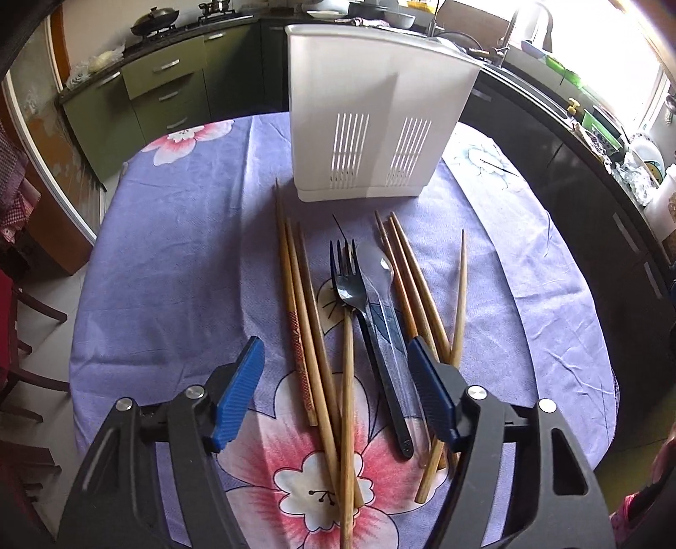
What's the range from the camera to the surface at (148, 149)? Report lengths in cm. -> The depth is 28.5 centimetres.
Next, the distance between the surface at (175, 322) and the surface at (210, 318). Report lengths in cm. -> Best guess: 3.1 centimetres.
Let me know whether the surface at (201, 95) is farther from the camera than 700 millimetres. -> Yes.
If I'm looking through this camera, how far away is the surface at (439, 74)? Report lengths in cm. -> Maybe 13.2 centimetres.
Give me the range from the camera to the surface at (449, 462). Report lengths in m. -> Its depth is about 0.143 metres.
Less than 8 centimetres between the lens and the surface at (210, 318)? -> No.
